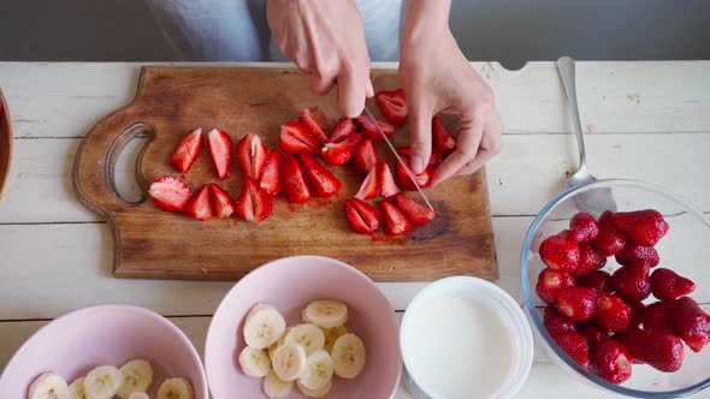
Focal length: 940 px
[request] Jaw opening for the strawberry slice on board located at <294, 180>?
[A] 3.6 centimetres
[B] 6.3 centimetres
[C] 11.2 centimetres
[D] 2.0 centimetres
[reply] [D] 2.0 centimetres
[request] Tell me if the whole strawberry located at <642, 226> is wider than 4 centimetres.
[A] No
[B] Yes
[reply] [A] No
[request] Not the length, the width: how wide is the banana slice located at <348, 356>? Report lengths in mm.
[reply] 24 millimetres
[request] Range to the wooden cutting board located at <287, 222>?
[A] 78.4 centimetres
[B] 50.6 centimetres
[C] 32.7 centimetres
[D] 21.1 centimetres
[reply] [A] 78.4 centimetres
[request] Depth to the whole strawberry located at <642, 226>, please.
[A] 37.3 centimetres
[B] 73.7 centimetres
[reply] [B] 73.7 centimetres
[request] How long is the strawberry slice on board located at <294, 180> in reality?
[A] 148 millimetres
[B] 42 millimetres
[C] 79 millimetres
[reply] [B] 42 millimetres
